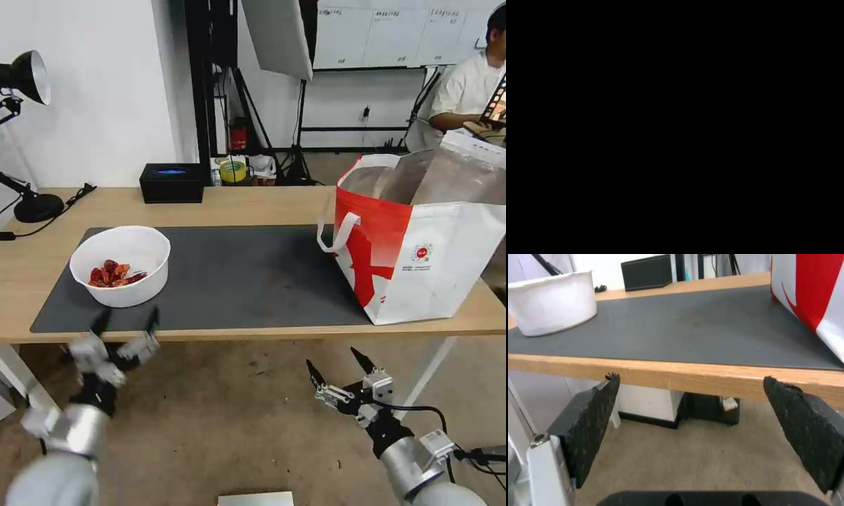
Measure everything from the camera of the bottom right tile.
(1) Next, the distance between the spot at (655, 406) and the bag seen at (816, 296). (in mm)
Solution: 1132 mm.
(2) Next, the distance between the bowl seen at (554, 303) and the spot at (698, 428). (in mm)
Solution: 1014 mm.
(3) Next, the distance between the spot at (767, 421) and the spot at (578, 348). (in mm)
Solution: 1206 mm.
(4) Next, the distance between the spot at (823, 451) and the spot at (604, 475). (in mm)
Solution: 1184 mm.
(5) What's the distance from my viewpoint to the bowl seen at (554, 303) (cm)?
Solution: 39.0 cm.
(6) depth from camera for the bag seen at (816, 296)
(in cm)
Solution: 19.0 cm.
